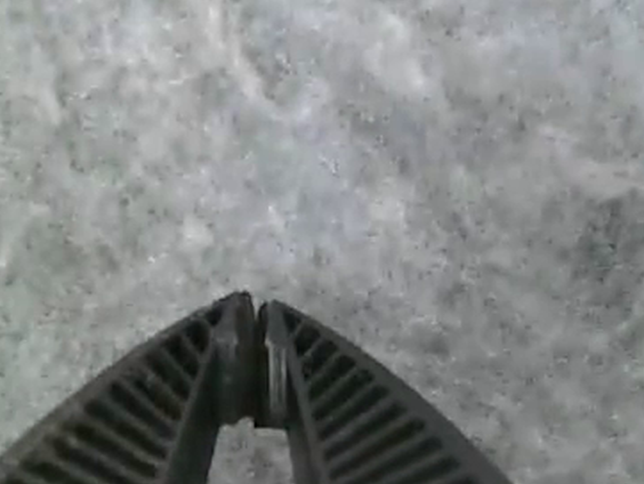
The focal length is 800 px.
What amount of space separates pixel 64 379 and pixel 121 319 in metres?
0.013

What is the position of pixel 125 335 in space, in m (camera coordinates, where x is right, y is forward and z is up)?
(-0.033, 0.135, -0.016)

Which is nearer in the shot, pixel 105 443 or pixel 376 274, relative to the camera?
pixel 105 443

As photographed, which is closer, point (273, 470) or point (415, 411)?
point (415, 411)

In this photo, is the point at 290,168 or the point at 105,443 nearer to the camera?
the point at 105,443

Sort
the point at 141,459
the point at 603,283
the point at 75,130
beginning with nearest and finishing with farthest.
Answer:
the point at 141,459
the point at 75,130
the point at 603,283

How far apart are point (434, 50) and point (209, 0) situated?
43mm

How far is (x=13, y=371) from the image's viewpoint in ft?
0.430

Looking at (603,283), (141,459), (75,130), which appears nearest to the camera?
(141,459)

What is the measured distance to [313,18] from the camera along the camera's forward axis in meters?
0.144

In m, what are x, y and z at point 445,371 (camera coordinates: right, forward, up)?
(0.023, 0.148, -0.023)

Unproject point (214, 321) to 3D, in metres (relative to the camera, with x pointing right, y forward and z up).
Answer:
(-0.016, 0.124, -0.012)

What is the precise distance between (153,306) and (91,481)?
0.159 feet

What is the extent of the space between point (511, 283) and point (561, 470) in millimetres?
36

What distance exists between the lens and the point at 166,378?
0.112m

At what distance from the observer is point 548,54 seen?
0.155 metres

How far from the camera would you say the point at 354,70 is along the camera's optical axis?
0.476ft

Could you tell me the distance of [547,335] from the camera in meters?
0.153

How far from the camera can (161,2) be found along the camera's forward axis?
0.137 m

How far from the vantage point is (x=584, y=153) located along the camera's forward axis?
0.513 ft

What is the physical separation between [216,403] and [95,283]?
3.4cm

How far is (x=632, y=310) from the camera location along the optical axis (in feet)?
0.517

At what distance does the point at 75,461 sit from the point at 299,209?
6.2cm
